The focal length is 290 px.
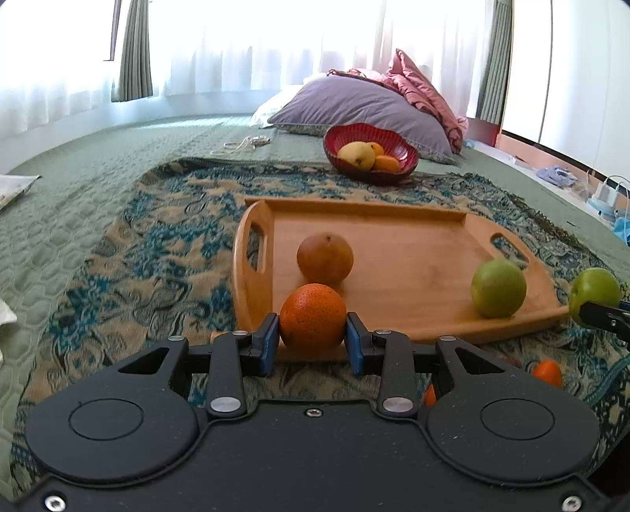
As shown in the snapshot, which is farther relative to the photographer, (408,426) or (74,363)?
(74,363)

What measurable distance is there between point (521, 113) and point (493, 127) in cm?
34.2

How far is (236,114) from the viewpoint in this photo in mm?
1536

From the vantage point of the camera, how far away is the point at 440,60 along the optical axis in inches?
55.02

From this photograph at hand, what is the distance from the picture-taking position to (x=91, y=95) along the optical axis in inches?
39.11

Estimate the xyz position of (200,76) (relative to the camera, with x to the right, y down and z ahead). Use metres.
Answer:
(-0.655, -0.985, 1.397)

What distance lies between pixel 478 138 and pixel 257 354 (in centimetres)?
213.0

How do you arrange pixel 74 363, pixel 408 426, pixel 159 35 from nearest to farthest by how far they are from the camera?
pixel 408 426 < pixel 74 363 < pixel 159 35

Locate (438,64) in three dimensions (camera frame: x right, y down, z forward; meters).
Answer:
(0.761, -1.118, 1.423)

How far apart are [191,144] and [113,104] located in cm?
104.9

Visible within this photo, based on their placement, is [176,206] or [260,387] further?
[176,206]

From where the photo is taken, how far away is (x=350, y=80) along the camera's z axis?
1.025m

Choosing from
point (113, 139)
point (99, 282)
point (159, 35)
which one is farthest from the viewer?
point (159, 35)

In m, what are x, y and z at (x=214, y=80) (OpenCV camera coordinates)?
(-0.572, -0.959, 1.420)

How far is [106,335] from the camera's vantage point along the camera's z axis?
0.640 ft

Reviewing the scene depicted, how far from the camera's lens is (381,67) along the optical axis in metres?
1.428

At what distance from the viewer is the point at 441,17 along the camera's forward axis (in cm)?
124.1

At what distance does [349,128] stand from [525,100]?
135.5 cm

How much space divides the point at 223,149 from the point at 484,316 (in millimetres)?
755

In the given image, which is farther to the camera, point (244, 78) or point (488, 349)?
point (244, 78)

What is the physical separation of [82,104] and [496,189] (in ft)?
5.542

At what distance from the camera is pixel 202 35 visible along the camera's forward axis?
4.114 ft

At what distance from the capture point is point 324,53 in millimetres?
1387
